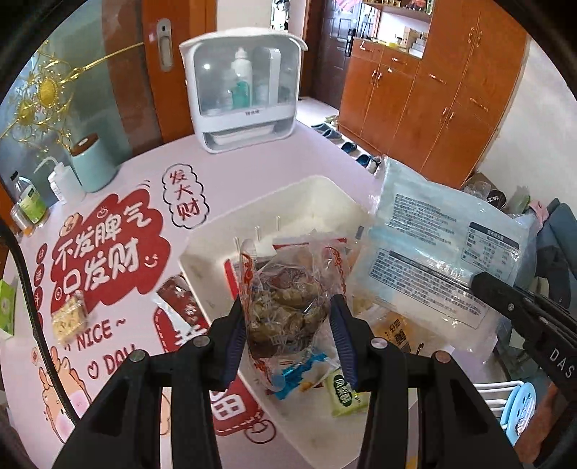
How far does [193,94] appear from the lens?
347mm

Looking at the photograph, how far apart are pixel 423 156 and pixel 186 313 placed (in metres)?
1.80

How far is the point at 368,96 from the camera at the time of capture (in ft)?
4.96

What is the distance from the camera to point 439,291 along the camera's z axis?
0.13 metres

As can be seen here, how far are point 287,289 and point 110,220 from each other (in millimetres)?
465

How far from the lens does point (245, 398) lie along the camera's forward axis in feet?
0.74

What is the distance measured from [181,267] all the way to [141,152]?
0.56 m

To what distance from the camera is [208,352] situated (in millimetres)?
71

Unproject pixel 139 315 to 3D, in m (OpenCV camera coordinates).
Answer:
(-0.222, 0.107, 0.268)

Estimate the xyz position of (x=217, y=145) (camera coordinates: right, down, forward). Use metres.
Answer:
(-0.165, -0.237, 0.475)

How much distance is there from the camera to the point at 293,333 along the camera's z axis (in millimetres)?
91

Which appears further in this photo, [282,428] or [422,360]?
[282,428]

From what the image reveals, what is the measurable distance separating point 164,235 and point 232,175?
19.0 cm

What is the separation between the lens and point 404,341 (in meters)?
0.22

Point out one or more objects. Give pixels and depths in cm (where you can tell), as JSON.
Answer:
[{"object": "white bin", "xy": [202, 248], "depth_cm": 28.6}, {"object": "clear red-trimmed snack bag", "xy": [285, 303]}]

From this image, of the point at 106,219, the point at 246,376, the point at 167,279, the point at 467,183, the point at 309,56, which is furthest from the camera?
the point at 309,56

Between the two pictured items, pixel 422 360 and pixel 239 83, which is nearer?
pixel 422 360

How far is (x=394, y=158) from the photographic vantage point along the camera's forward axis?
1629 mm
